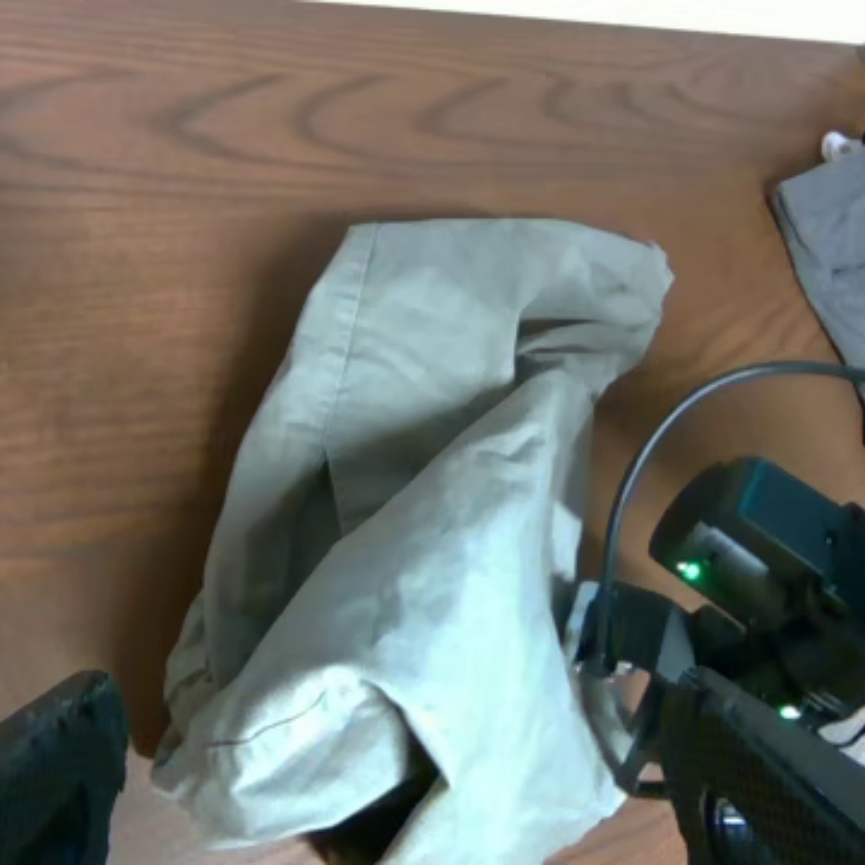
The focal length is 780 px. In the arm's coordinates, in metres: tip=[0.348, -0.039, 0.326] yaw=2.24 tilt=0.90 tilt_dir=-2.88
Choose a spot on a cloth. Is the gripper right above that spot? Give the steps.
Cloth: at (452, 529)
Going straight down, the gripper lands at: (86, 714)
Offset right in the image ≈ 0.132 m
Offset up in the image ≈ 0.079 m
Image right, in the arm's axes = (cos(yaw), sin(yaw)) = (cos(2.24), sin(2.24)) = (-0.620, 0.784)
Image up, in the arm's axes = (-sin(yaw), cos(yaw)) = (-0.784, -0.620)
Move = offset right × image right + offset up × image up = 0.132 × (-0.620, 0.784) + 0.079 × (-0.784, -0.620) = (-0.144, 0.055) m
New position = tip + move = (0.348, -0.039) + (-0.144, 0.055) = (0.204, 0.016) m
Length of the move = √((-0.144)² + 0.055²) = 0.154 m
Lined up (within 0.02 m)? 0.154 ≥ 0.02, so no
